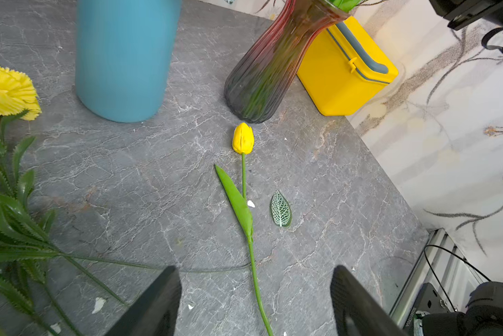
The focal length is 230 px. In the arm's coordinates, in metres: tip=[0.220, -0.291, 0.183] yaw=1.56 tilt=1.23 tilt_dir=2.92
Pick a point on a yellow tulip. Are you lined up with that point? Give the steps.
Yellow tulip: at (244, 136)
Spot straight below the gripper: (157, 320)
Gap right in the image ~ 0.065 m
Gap up in the image ~ 0.214 m
Image right, in the arm's axes = (cos(yaw), sin(yaw)) = (cos(1.56), sin(1.56)) = (0.011, 1.000)
Image up, in the arm's axes = (-sin(yaw), cos(yaw)) = (-1.000, 0.011)
Move = gap right * image right + gap up * image up = 0.065 * (0.011, 1.000) + 0.214 * (-1.000, 0.011) = (-0.213, 0.067) m
Goal = tip + move = (0.220, -0.291) + (-0.213, 0.067) = (0.007, -0.224) m
Distance to move = sqrt((-0.213)**2 + 0.067**2) = 0.223 m
Lined up (within 0.02 m)? 0.223 >= 0.02, so no
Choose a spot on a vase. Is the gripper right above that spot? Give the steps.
Vase: at (257, 83)
Spot straight below the gripper: (157, 320)
Gap right in the image ~ 0.062 m
Gap up in the image ~ 0.279 m
Image right, in the arm's axes = (cos(yaw), sin(yaw)) = (cos(1.56), sin(1.56)) = (0.011, 1.000)
Image up, in the arm's axes = (-sin(yaw), cos(yaw)) = (-1.000, 0.011)
Move = gap right * image right + gap up * image up = 0.062 * (0.011, 1.000) + 0.279 * (-1.000, 0.011) = (-0.278, 0.065) m
Goal = tip + move = (0.220, -0.291) + (-0.278, 0.065) = (-0.058, -0.226) m
Distance to move = sqrt((-0.278)**2 + 0.065**2) = 0.285 m
Lined up (within 0.02 m)? 0.285 >= 0.02, so no
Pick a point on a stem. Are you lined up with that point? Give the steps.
Stem: at (257, 293)
Spot straight below the gripper: (157, 320)
Gap right in the image ~ 0.103 m
Gap up in the image ~ 0.028 m
Image right, in the arm's axes = (cos(yaw), sin(yaw)) = (cos(1.56), sin(1.56)) = (0.011, 1.000)
Image up, in the arm's axes = (-sin(yaw), cos(yaw)) = (-1.000, 0.011)
Move = gap right * image right + gap up * image up = 0.103 * (0.011, 1.000) + 0.028 * (-1.000, 0.011) = (-0.027, 0.103) m
Goal = tip + move = (0.220, -0.291) + (-0.027, 0.103) = (0.193, -0.188) m
Distance to move = sqrt((-0.027)**2 + 0.103**2) = 0.106 m
Lined up (within 0.02 m)? 0.106 >= 0.02, so no
